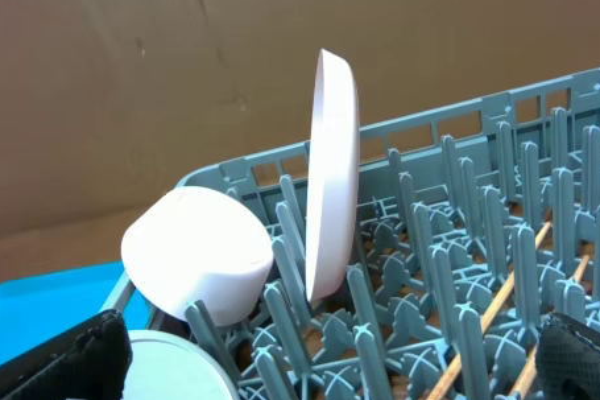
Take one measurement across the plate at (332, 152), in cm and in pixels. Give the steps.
Physical size: about 14.8 cm
Edge pixels: (327, 294), (339, 57)
Size in the image = sqrt((339 - 327)^2 + (294 - 57)^2) = 237 px
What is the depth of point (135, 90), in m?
0.596
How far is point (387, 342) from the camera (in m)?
0.308
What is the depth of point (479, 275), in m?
0.344
